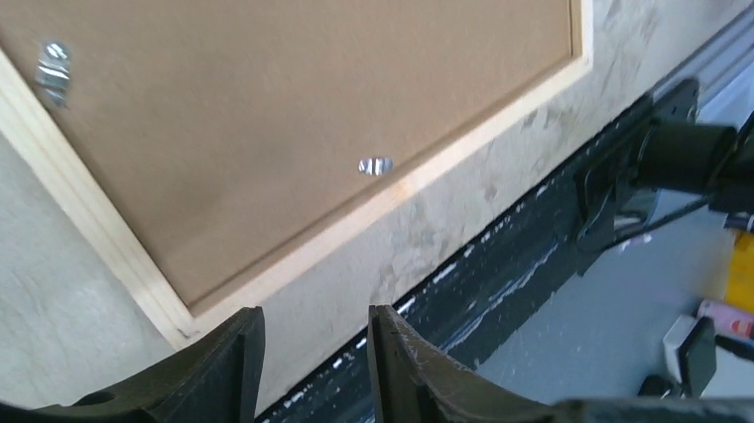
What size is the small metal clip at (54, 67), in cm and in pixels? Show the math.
True size ≈ 2.1 cm
Endpoints: (48, 100), (59, 42)
Size in pixels = √((59 - 48)² + (100 - 42)²) = 59 px
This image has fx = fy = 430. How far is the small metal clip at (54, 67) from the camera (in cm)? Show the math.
Depth = focal length · true size / size in pixels = 430 · 2.1 / 59 = 15.3 cm
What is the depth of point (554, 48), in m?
0.299
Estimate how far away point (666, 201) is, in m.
0.463
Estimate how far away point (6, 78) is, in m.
0.141
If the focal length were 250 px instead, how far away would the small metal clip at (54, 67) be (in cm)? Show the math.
Depth = focal length · true size / size in pixels = 250 · 2.1 / 59 = 8.9 cm
